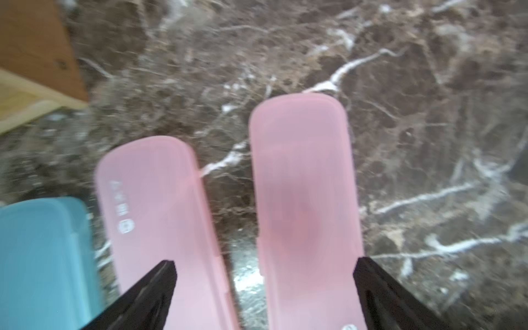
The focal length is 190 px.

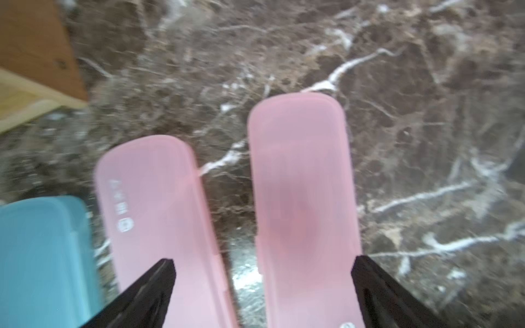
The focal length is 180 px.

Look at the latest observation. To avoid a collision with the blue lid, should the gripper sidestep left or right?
right
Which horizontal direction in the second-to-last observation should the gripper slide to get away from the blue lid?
right
